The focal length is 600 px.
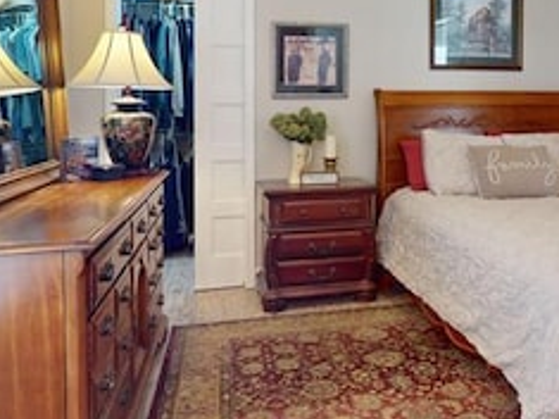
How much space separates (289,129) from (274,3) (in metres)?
0.86

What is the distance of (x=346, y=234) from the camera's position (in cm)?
358

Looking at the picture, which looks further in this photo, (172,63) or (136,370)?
(172,63)

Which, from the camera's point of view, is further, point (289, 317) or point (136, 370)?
point (289, 317)

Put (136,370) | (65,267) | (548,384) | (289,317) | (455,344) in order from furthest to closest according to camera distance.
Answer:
1. (289,317)
2. (455,344)
3. (136,370)
4. (548,384)
5. (65,267)

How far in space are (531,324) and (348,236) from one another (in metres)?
1.69

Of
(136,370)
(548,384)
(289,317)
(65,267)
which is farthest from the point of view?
(289,317)

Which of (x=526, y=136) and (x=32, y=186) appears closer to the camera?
(x=32, y=186)

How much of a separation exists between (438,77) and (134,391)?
9.41 ft

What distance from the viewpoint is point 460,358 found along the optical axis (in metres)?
2.77

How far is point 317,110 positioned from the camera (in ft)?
12.9

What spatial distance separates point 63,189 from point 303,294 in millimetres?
1542

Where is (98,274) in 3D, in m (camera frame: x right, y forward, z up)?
(-0.47, 1.74, -0.17)

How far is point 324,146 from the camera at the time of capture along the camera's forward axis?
153 inches

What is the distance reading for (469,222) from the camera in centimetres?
278

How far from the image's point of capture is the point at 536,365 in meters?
1.92

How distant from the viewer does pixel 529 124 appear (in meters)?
4.04

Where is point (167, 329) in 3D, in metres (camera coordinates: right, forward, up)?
(-0.54, 3.26, -0.61)

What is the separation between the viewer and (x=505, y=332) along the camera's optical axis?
2.16m

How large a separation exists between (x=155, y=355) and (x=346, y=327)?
997 millimetres

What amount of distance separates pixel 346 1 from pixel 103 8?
1.51 meters

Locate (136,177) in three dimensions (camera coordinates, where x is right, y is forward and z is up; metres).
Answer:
(-0.61, 2.82, 0.16)

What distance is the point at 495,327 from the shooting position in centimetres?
224
